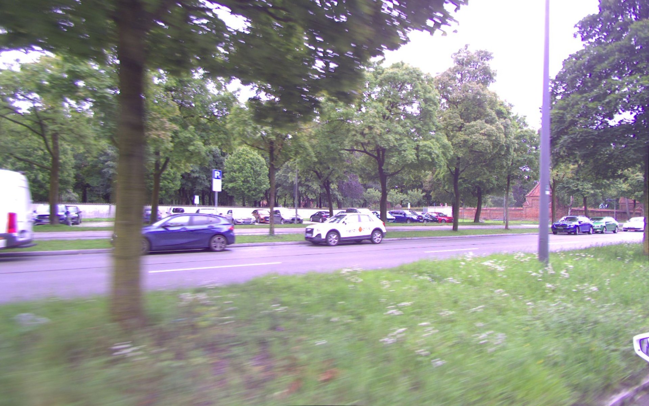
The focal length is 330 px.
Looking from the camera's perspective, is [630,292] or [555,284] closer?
[630,292]

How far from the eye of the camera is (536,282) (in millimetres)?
5773

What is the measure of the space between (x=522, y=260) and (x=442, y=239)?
39.2 feet

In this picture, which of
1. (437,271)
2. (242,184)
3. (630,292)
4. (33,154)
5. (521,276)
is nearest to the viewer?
(630,292)

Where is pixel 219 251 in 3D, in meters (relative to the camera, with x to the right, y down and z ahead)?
(-4.13, 1.70, 12.81)

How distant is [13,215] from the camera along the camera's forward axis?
9808 mm

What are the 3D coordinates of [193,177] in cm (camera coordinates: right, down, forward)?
(-2204, -452, 5509)

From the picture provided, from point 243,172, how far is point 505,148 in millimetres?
32972

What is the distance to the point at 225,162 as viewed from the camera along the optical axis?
4738 centimetres

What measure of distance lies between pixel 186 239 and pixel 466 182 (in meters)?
28.1

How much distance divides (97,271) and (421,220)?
2881 cm

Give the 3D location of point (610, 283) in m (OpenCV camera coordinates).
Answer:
(4.59, 1.22, 5.39)

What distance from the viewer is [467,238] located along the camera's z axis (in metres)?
19.2

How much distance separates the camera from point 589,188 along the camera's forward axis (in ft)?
108

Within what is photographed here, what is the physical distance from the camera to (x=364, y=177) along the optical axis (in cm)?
3278

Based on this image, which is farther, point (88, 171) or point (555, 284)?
point (88, 171)

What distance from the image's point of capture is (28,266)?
30.0 ft

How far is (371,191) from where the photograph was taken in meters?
61.0

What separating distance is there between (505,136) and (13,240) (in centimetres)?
2625

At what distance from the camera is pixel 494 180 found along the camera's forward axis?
3381 centimetres

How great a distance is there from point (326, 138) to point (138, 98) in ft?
54.9

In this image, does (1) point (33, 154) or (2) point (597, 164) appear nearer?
(2) point (597, 164)

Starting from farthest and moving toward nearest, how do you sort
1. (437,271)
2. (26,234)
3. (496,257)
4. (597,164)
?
(597,164) → (26,234) → (496,257) → (437,271)
